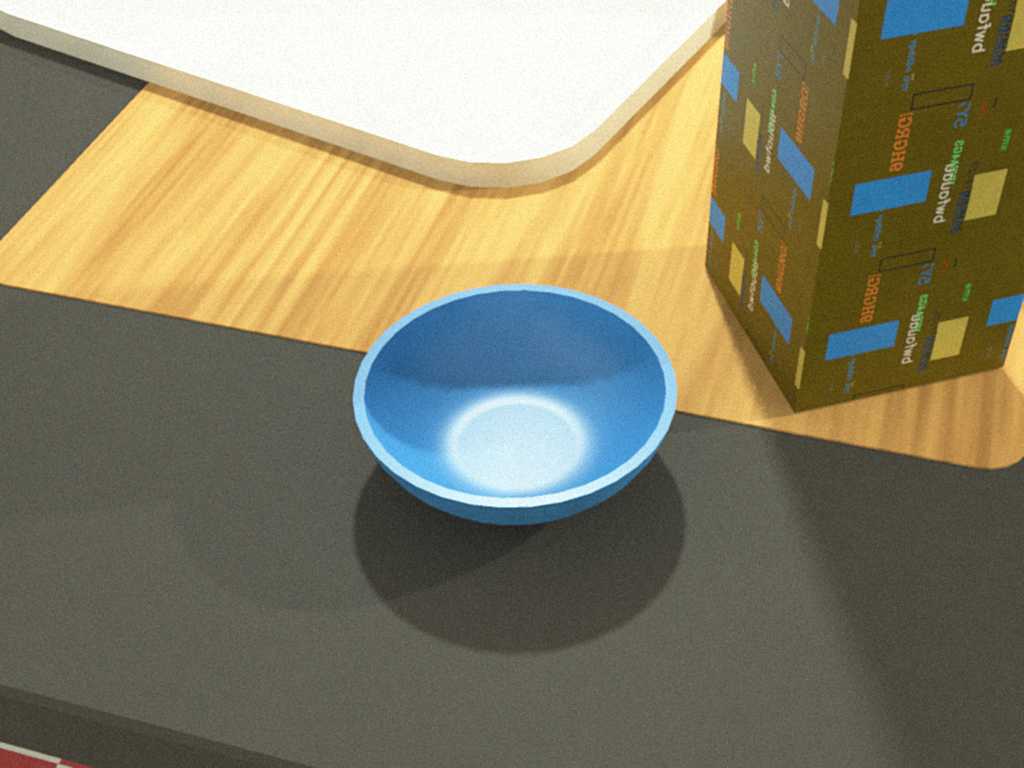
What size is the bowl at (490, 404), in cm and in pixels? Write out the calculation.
Actual size ≈ 8.8 cm
Edges: (354, 404), (675, 404)
Size in pixels = 675 − 354 = 321 px
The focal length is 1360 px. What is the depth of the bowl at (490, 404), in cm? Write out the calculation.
Depth = focal length × actual size / size in pixels = 1360 × 8.8 / 321 = 37.3 cm
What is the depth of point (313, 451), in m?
0.402
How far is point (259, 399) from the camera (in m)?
0.419
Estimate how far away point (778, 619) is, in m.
0.353
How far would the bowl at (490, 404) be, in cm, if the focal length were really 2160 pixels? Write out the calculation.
Depth = focal length × actual size / size in pixels = 2160 × 8.8 / 321 = 59.2 cm
